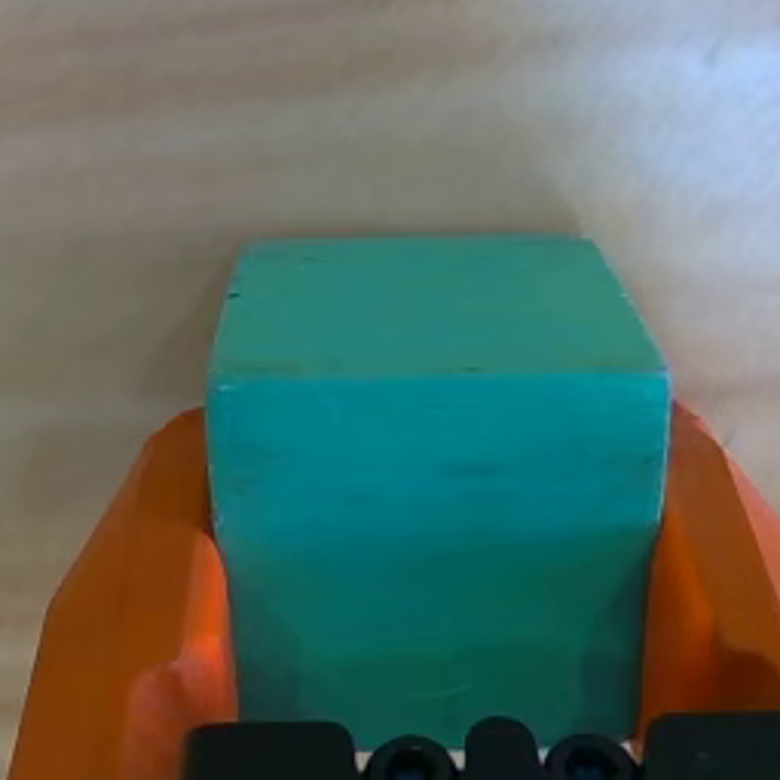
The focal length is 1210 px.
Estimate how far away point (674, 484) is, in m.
0.121
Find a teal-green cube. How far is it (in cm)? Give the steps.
Pixel: (432, 405)
Edge pixels: (212, 490), (662, 490)
Size in the image = 662 - 212 = 450 px
Physical size: about 4.2 cm
Depth = focal length * physical size / size in the image = 1210 * 4.2 / 450 = 11.3 cm
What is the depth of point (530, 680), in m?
0.123
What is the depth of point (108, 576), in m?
0.110
